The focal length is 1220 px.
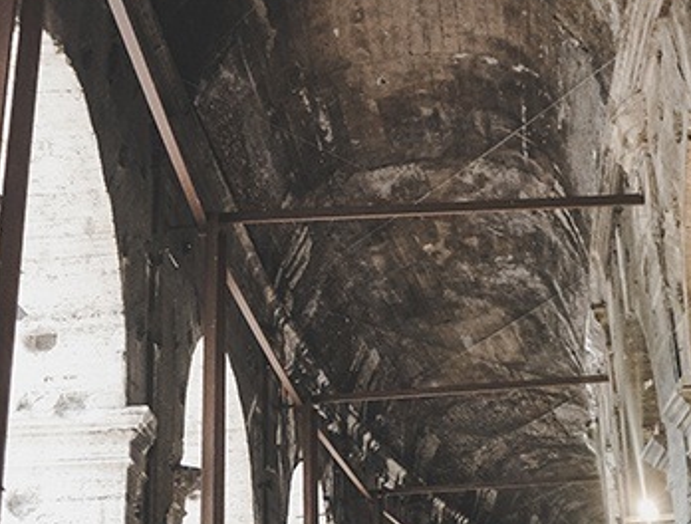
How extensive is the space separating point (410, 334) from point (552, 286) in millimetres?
2307

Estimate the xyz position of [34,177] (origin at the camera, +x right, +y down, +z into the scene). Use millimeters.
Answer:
(-1875, -510, 7467)

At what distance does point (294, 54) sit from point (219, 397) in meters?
3.57

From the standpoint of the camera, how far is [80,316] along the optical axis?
7492 mm

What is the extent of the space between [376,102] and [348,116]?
30 cm

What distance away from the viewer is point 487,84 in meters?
11.3

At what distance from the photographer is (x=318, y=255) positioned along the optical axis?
1304 centimetres

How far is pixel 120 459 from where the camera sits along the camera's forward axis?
7253 millimetres

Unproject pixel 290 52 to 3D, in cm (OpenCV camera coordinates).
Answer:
(-46, -177, 1029)

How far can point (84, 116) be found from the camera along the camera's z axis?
7075 mm

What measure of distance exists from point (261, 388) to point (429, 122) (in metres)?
3.10

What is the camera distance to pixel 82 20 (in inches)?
280

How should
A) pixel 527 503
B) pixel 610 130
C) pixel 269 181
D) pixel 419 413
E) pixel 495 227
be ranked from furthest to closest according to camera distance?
pixel 527 503, pixel 419 413, pixel 495 227, pixel 269 181, pixel 610 130

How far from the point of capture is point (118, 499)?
725 centimetres

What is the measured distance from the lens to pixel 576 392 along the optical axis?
1901 centimetres

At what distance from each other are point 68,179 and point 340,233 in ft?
20.0

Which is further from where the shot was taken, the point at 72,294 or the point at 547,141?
the point at 547,141

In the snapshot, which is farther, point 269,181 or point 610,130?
point 269,181

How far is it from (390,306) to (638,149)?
23.7 feet

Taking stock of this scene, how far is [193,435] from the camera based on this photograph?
9.91 m

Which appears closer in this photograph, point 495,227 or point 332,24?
point 332,24

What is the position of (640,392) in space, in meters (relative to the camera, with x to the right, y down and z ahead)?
(2.47, 1.09, 10.07)

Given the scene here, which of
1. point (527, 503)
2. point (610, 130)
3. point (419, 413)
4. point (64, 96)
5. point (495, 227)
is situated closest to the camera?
point (64, 96)
